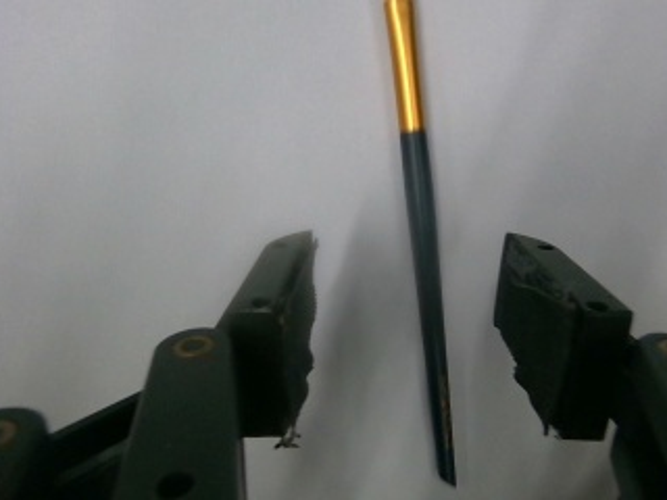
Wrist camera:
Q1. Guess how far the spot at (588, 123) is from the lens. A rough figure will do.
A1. 0.13 m

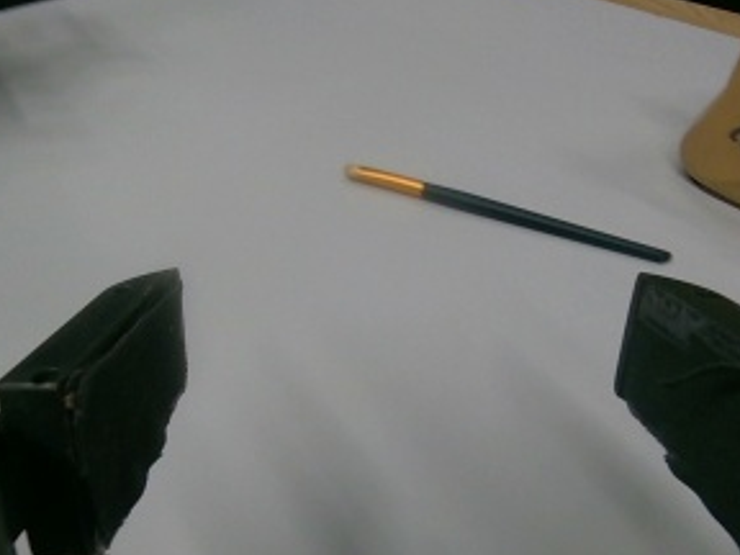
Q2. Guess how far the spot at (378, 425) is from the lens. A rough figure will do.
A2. 0.19 m

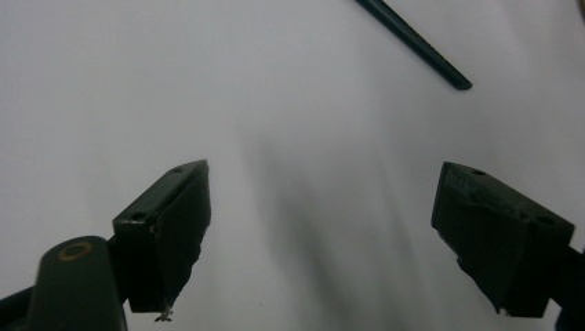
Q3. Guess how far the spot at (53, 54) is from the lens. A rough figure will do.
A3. 0.15 m

